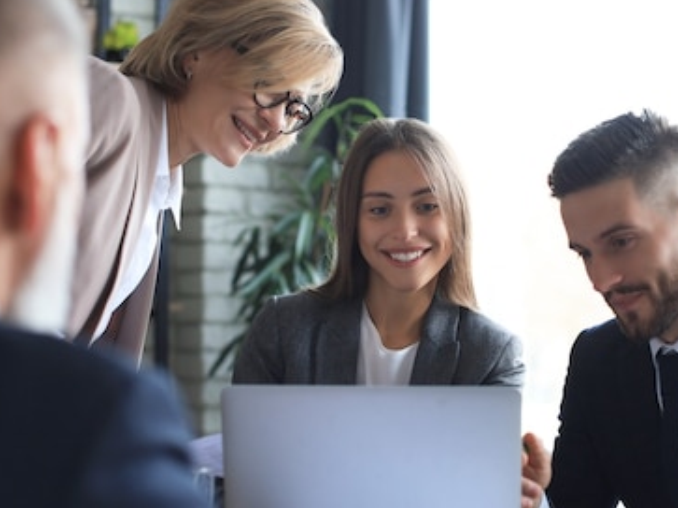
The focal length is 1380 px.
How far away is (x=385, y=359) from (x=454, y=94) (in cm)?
223

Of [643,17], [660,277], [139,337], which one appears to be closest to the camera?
[660,277]

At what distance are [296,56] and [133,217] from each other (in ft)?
1.43

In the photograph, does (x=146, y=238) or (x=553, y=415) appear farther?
(x=553, y=415)

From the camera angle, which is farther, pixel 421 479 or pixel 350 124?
pixel 350 124

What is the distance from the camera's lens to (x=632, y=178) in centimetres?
236

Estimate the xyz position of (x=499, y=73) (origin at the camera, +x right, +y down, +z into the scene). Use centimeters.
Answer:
(55, -62, 472)

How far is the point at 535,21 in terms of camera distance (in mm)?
4609

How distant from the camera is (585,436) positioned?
7.99ft

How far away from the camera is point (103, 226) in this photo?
98.0 inches

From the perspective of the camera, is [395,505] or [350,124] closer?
[395,505]

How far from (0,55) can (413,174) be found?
1896mm

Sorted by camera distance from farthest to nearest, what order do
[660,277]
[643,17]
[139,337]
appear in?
[643,17]
[139,337]
[660,277]

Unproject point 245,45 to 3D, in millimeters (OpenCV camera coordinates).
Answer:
(-177, -395, 2642)

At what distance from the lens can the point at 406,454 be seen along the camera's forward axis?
74.7 inches

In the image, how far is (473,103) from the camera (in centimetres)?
483

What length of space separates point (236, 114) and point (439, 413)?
1.02m

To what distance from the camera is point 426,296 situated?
2.90 meters

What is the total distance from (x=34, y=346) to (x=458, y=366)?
1.86 metres

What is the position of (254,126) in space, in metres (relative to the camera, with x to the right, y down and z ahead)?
(-0.17, -0.25, 2.75)

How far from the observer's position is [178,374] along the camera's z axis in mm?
4954

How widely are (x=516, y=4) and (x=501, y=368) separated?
2.22m

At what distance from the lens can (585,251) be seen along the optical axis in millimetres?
2392
